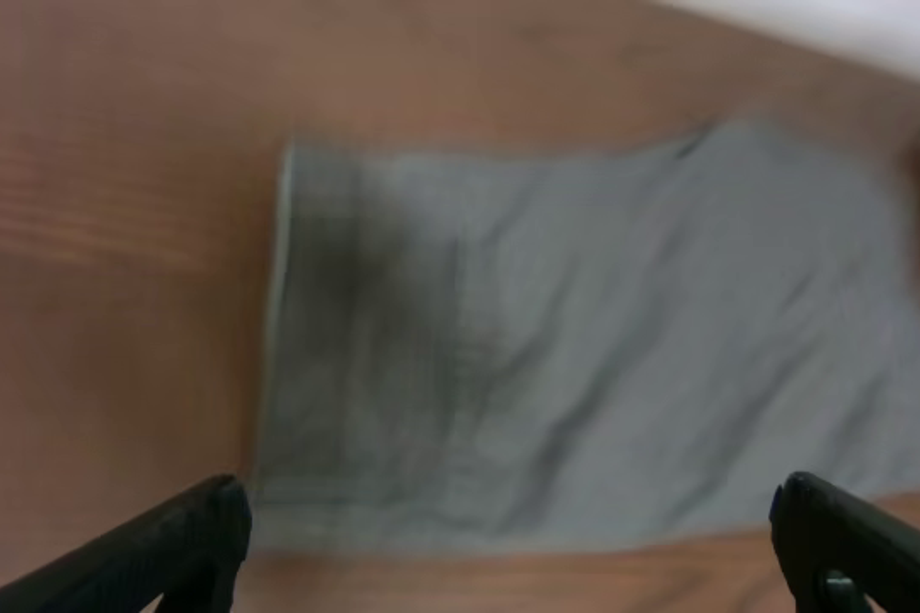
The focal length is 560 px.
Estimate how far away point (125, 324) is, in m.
0.28
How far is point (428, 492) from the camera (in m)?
0.30
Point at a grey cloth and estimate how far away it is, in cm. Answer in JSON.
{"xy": [595, 334], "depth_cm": 37.7}
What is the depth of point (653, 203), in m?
0.44
